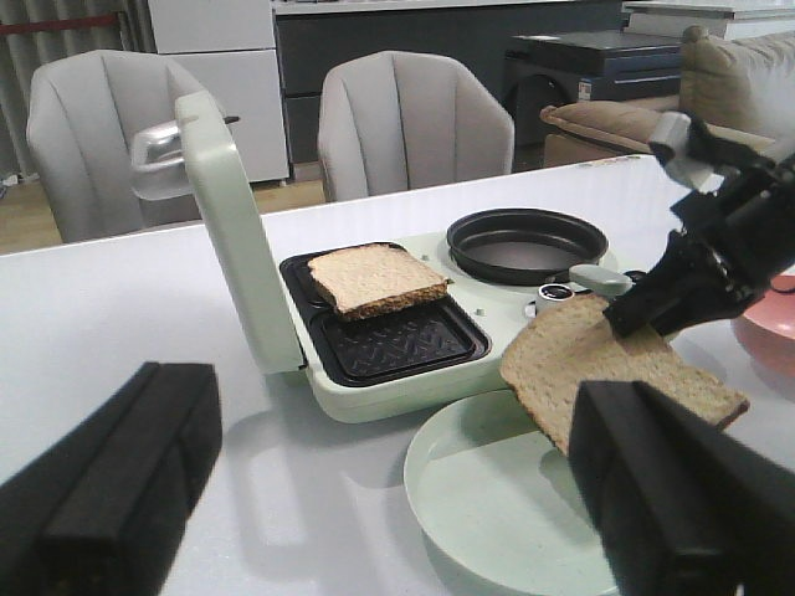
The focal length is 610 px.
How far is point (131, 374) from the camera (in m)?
0.570
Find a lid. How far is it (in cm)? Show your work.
Pixel: (216, 174)
Edges: (212, 242), (261, 225)
Size in the image = sqrt((261 - 212)^2 + (242 - 225)^2) = 52 px
Physical size ≈ 3.1 cm
Depth = focal length * physical size / size in the image = 610 * 3.1 / 52 = 36.4 cm
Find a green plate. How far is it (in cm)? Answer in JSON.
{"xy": [495, 499], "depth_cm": 41.9}
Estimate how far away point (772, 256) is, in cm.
37.7
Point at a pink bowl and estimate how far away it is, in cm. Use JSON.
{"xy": [768, 347], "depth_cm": 50.3}
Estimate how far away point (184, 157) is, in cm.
37.4
